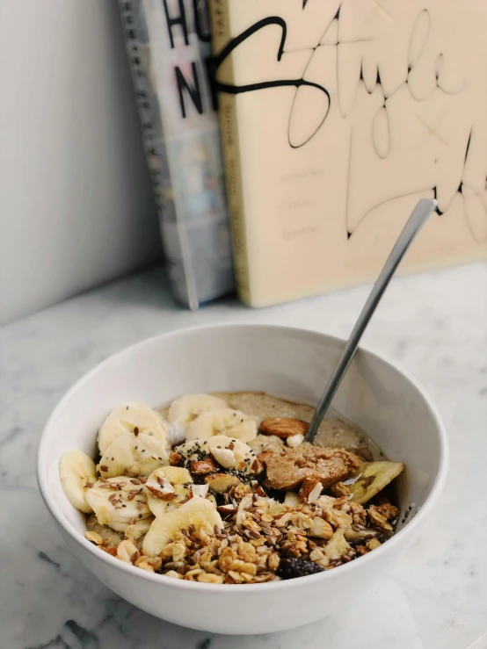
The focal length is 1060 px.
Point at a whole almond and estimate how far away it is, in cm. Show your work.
Pixel: (283, 427)
Edge pixels: (259, 427), (308, 427)
Size in pixels = 308 - 259 = 49 px
True size ~ 2.2 cm
Distance = focal length * true size / size in pixels = 1060 * 2.2 / 49 = 47.6 cm
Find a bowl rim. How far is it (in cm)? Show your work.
Pixel: (261, 586)
Edge pixels: (39, 480), (447, 466)
Size in pixels = sqrt((447 - 39)**2 + (480 - 466)**2) = 408 px
True size ~ 14.6 cm
Distance = focal length * true size / size in pixels = 1060 * 14.6 / 408 = 37.9 cm
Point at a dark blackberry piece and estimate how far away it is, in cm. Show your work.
Pixel: (297, 568)
Edge pixels: (276, 570), (323, 568)
Size in pixels = sqrt((323 - 276)**2 + (570 - 568)**2) = 47 px
True size ~ 1.7 cm
Distance = focal length * true size / size in pixels = 1060 * 1.7 / 47 = 38.3 cm
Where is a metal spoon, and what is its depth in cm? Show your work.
Pixel: (371, 307)
Edge pixels: (306, 439), (425, 198)
Size in pixels = sqrt((425 - 306)**2 + (439 - 198)**2) = 269 px
True size ~ 11.8 cm
Distance = focal length * true size / size in pixels = 1060 * 11.8 / 269 = 46.5 cm
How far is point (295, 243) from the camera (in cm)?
59.2
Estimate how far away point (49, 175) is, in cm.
58.8
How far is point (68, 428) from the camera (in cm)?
44.5
